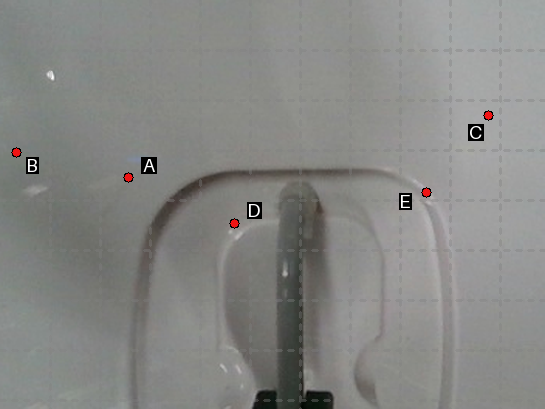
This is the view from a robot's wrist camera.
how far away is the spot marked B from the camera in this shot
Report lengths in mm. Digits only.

161

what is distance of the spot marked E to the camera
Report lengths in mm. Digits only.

174

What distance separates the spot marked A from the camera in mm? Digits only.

165

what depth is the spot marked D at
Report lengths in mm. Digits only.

170

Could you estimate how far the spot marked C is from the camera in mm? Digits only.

172

